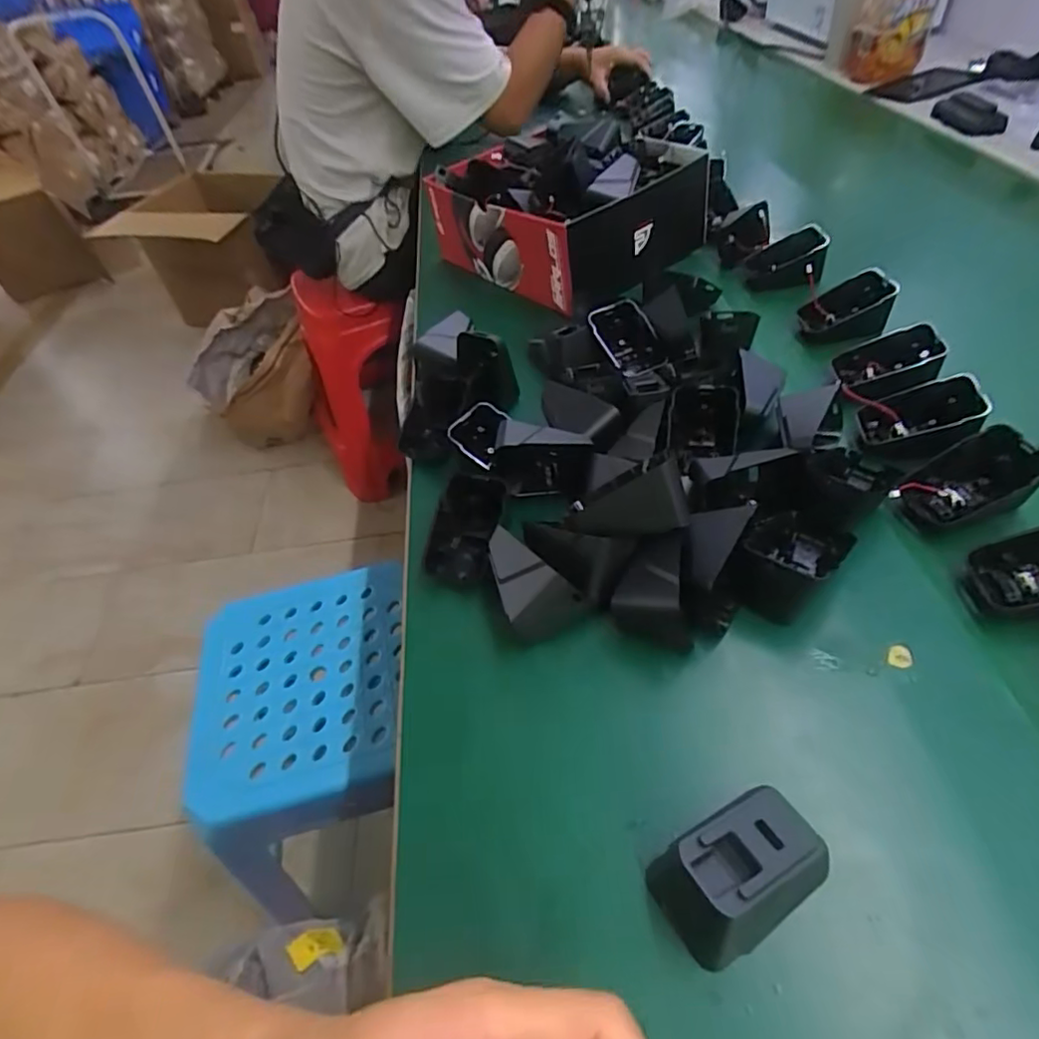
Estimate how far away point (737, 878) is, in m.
0.22
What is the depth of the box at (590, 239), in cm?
62.8
